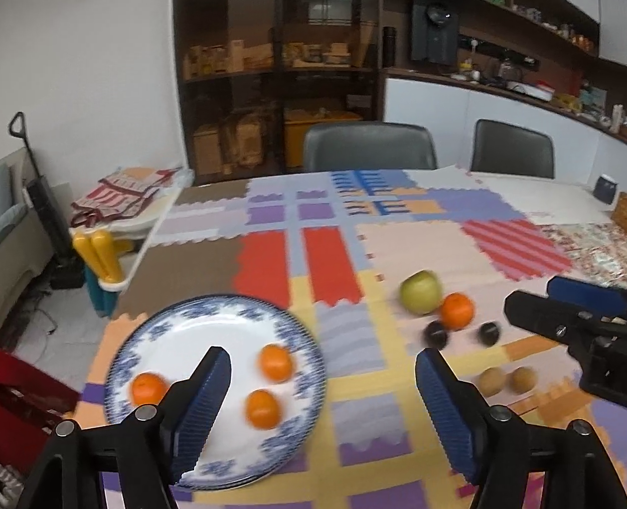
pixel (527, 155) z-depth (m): 0.880
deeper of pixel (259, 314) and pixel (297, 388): pixel (259, 314)
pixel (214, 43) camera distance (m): 1.083
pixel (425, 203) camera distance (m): 0.586
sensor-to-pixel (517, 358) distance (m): 0.274
